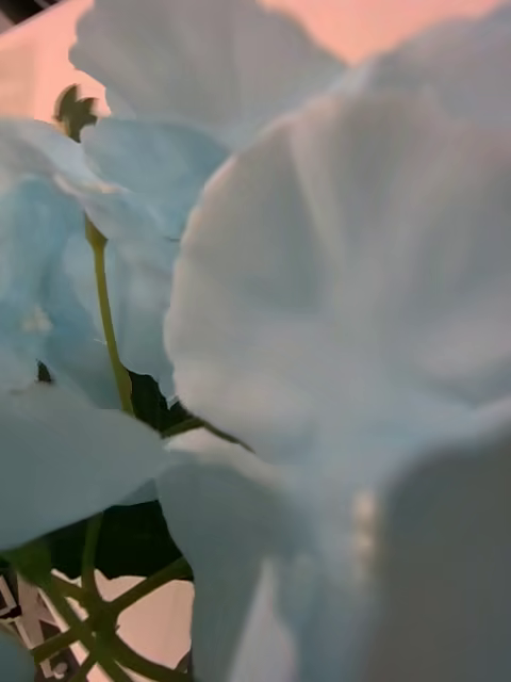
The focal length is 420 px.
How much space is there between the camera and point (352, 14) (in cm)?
23.9

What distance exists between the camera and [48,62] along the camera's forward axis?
0.53 metres

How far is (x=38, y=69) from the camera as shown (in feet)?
1.79

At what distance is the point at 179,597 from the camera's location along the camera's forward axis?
0.34 meters

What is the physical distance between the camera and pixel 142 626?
38.0 centimetres

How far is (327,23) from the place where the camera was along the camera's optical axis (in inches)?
9.85

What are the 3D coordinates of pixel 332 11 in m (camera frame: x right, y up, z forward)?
(0.049, 0.199, 0.248)

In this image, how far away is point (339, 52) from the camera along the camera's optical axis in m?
0.25

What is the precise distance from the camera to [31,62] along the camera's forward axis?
56.3cm

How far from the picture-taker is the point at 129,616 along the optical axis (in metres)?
0.39
